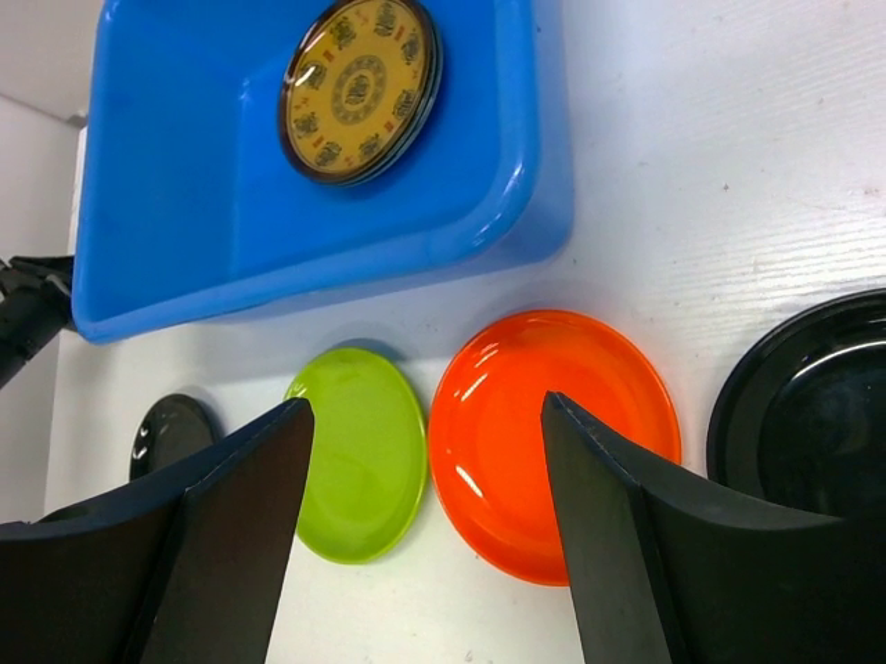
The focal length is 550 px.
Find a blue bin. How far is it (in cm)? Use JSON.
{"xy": [201, 224], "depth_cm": 48.9}
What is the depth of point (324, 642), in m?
0.40
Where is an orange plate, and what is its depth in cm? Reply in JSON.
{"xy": [487, 446], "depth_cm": 33.1}
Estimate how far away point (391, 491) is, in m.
0.37
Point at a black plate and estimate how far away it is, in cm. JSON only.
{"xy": [798, 421], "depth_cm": 24.2}
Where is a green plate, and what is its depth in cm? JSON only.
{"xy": [367, 476], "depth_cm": 38.6}
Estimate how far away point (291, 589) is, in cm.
42.3
